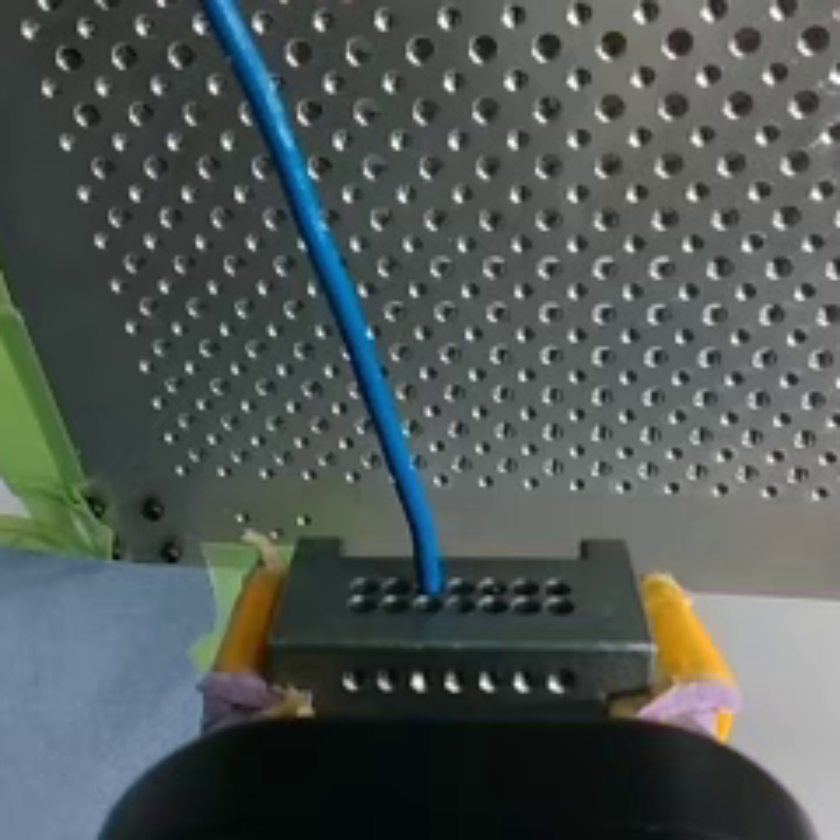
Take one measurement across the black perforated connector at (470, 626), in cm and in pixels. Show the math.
Physical size ≈ 4.2 cm
Endpoints: (267, 626), (649, 626)
Apparent size = 649 − 267 = 382 px
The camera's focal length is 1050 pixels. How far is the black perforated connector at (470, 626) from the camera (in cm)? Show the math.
Depth = focal length × physical size / apparent size = 1050 × 4.2 / 382 = 11.5 cm
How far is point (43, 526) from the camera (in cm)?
53.4
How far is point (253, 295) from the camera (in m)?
0.412
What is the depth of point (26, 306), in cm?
43.2
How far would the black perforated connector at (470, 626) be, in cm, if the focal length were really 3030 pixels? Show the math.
Depth = focal length × physical size / apparent size = 3030 × 4.2 / 382 = 33.3 cm
